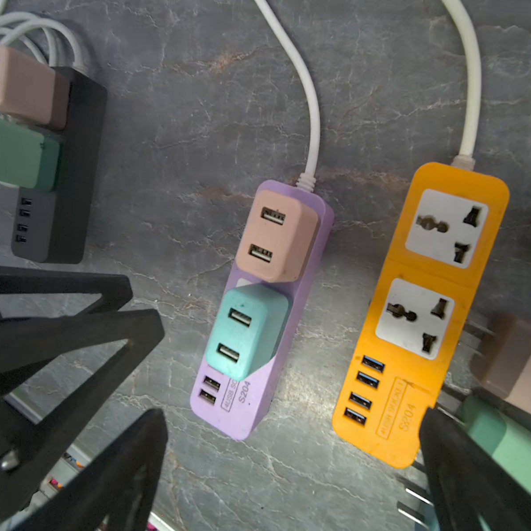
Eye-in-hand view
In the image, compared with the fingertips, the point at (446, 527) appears lower.
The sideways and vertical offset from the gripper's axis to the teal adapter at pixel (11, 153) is 20.4 centimeters to the left and 5.1 centimeters up.
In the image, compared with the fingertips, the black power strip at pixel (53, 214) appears higher.
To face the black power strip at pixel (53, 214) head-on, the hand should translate 20.0 centimeters to the left and 0.2 centimeters up.
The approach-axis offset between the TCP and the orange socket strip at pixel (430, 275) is 8.0 centimeters.
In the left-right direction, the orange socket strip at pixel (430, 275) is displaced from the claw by 7.9 centimeters to the right.
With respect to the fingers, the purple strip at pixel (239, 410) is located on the left.
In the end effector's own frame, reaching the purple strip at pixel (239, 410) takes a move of 3.3 centimeters to the left, 8.6 centimeters down and 7.1 centimeters forward.
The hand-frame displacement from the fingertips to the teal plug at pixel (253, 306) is 1.7 centimeters to the left, 0.0 centimeters up and 5.9 centimeters forward.
